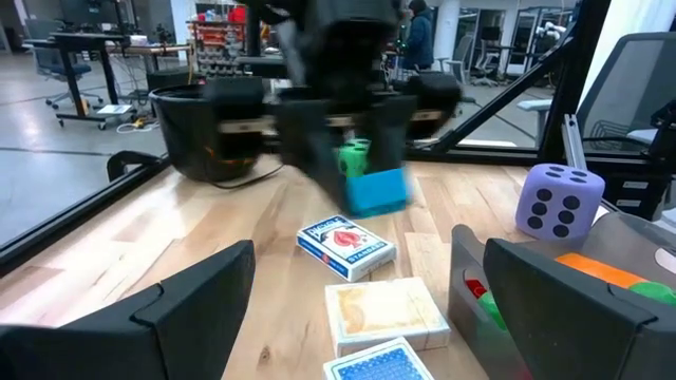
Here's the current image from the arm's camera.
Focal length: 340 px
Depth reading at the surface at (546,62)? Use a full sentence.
The surface at (546,62) has a depth from the camera of 62.0 centimeters.
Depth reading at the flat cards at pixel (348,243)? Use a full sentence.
The flat cards at pixel (348,243) has a depth from the camera of 38.0 centimeters.
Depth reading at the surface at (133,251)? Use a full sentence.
The surface at (133,251) has a depth from the camera of 38.3 centimeters.
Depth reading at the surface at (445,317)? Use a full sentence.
The surface at (445,317) has a depth from the camera of 31.2 centimeters.
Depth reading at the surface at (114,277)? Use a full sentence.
The surface at (114,277) has a depth from the camera of 34.2 centimeters.
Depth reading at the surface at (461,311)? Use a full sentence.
The surface at (461,311) has a depth from the camera of 28.7 centimeters.
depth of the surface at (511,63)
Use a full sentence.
Seen from the camera, the surface at (511,63) lies at a depth of 451.5 centimeters.
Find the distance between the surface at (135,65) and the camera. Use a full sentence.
The surface at (135,65) has a depth from the camera of 466.6 centimeters.
